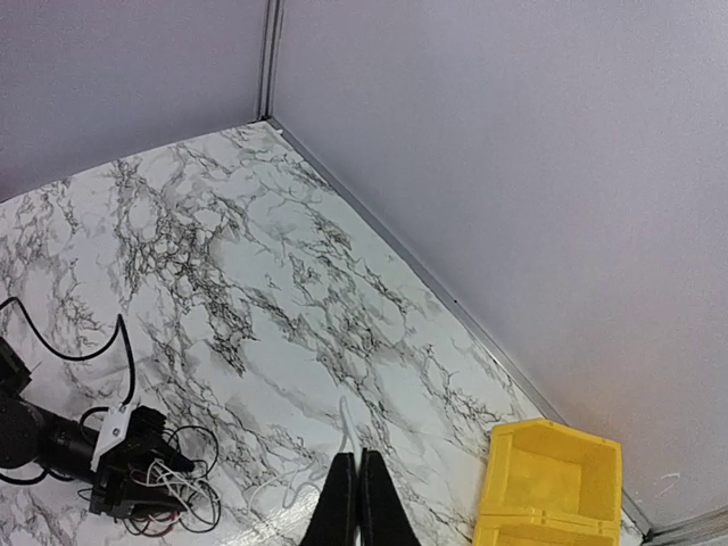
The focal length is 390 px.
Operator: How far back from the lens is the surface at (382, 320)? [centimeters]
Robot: 56.1 centimeters
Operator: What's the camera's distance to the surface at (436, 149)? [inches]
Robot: 21.5 inches
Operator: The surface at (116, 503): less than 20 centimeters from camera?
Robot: no
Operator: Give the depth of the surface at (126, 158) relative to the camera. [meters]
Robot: 0.692 meters
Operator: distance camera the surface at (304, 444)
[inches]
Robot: 16.7 inches
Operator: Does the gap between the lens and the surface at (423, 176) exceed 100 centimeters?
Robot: no
